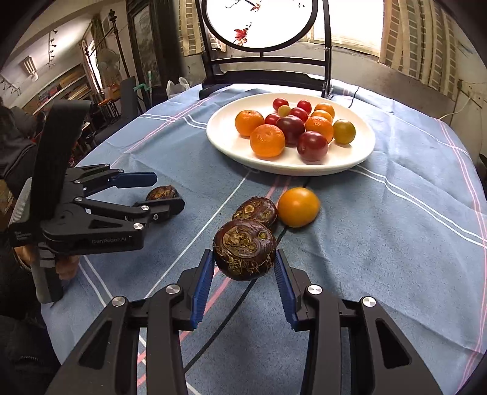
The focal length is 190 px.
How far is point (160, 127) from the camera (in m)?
0.369
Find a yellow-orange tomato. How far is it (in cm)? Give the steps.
Location: (298, 207)
Endpoints: (287, 190), (308, 224)
Span in the image = √((308 - 287)² + (224 - 190)²) = 40 px
Physical span ≈ 3.6 cm
Distance = focal length · physical span / span in the image = 190 · 3.6 / 40 = 17.1 cm
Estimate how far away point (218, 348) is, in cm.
11.1
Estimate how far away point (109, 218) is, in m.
0.109
